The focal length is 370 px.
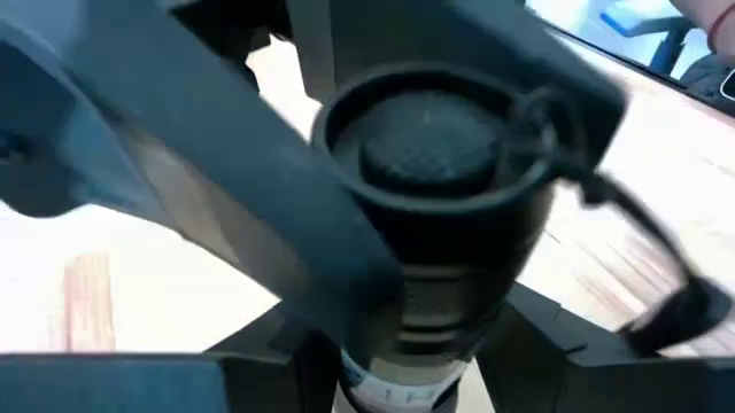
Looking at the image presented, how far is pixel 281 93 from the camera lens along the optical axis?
25.0cm

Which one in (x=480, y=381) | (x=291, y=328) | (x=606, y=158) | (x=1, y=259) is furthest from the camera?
(x=606, y=158)

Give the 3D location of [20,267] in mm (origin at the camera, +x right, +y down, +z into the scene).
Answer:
(-144, 24, 151)

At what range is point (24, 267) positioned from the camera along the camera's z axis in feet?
0.497

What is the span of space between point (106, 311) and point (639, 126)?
30.6 cm

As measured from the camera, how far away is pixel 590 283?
0.156 meters

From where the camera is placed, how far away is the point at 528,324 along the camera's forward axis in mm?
67

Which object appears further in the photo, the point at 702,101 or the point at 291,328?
the point at 702,101

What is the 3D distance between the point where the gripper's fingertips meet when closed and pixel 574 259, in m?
0.097

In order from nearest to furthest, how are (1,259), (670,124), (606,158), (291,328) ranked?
1. (291,328)
2. (1,259)
3. (606,158)
4. (670,124)

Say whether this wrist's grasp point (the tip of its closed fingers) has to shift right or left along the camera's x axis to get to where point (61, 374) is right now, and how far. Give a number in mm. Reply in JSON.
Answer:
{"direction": "left", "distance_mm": 40}

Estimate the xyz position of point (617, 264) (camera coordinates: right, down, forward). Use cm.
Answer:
(10.9, 2.4, 16.3)

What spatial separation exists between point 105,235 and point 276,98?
0.132m

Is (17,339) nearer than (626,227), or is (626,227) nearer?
(17,339)

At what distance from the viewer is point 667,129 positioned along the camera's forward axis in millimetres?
238

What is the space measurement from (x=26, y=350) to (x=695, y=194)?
0.309 meters

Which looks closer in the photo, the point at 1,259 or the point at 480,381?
the point at 480,381

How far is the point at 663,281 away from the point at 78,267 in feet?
0.808

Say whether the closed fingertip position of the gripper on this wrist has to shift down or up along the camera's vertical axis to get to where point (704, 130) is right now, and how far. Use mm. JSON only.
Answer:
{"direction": "up", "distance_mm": 71}

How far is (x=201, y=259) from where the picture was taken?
157mm

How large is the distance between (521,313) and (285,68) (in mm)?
257

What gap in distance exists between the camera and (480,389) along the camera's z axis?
0.125 meters

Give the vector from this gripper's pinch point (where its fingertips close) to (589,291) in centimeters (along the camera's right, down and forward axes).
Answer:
(8.1, 1.5, 4.3)

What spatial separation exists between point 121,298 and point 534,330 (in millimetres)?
149

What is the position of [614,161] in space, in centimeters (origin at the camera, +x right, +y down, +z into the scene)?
(14.2, -2.9, 21.4)

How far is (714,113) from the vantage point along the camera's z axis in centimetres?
25.3

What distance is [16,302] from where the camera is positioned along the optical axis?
0.463 feet
